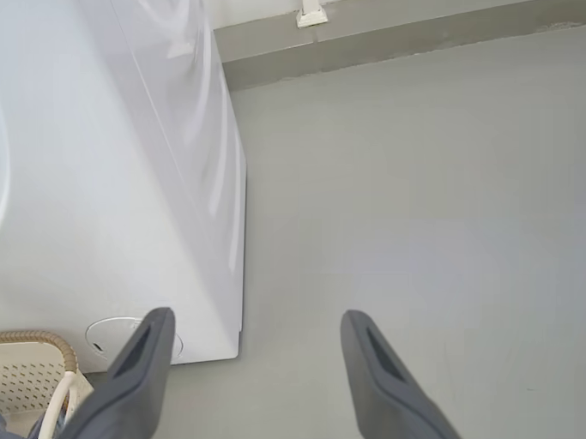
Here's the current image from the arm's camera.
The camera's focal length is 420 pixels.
Let me know the depth of the spot at pixel (442, 236).
Options: 59.5 centimetres | 37.4 centimetres
59.5 centimetres
Let me know the depth of the spot at pixel (502, 198).
Options: 63.0 centimetres | 16.1 centimetres | 31.9 centimetres | 124.6 centimetres
63.0 centimetres
Let me know the depth of the spot at pixel (514, 290).
Options: 51.7 centimetres | 33.1 centimetres | 21.2 centimetres
51.7 centimetres
Let me know the depth of the spot at pixel (20, 17).
Options: 43.0 centimetres | 21.7 centimetres | 10.9 centimetres
21.7 centimetres
Let me know the depth of the spot at pixel (121, 245).
Options: 33.6 centimetres | 18.0 centimetres
33.6 centimetres
Let me know the depth of the spot at pixel (467, 262).
Options: 26.7 centimetres | 55.7 centimetres | 6.1 centimetres | 12.8 centimetres
55.7 centimetres
From the viewpoint of this shot, is the spot at pixel (186, 436) under 90 centimetres away?
Options: No | Yes
Yes
